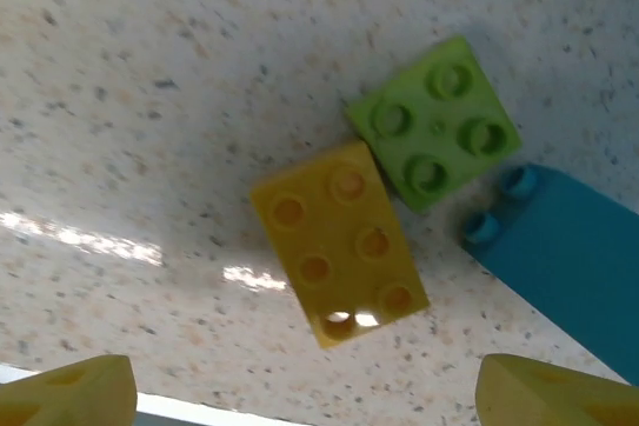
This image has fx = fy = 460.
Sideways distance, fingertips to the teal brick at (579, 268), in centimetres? 6.6cm right or so.
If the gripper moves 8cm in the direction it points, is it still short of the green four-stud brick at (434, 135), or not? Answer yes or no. no
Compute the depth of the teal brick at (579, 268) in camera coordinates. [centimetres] Roughly 10.9cm from the viewpoint.
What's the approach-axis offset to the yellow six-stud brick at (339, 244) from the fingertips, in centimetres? The yellow six-stud brick at (339, 244) is 3.2cm ahead.
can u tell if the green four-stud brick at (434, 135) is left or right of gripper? Right, I think.
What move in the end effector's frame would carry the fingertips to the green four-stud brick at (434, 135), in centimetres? Shift 3.1cm right, 3.8cm up and 3.9cm forward.
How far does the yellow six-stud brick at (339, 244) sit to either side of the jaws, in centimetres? Something like 0.9cm right.
